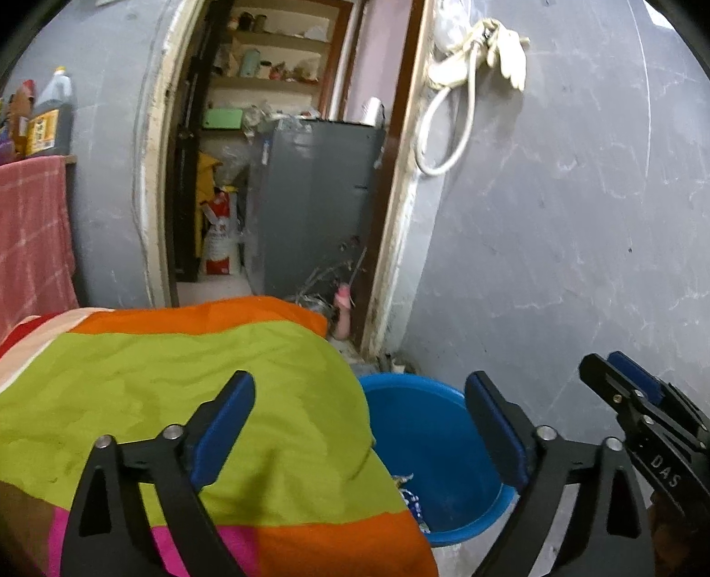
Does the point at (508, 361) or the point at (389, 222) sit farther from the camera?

point at (389, 222)

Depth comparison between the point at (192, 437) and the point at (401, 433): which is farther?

point at (401, 433)

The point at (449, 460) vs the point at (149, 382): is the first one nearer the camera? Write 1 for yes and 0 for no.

0

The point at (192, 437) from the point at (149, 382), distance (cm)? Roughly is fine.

19

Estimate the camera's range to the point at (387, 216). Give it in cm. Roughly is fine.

86

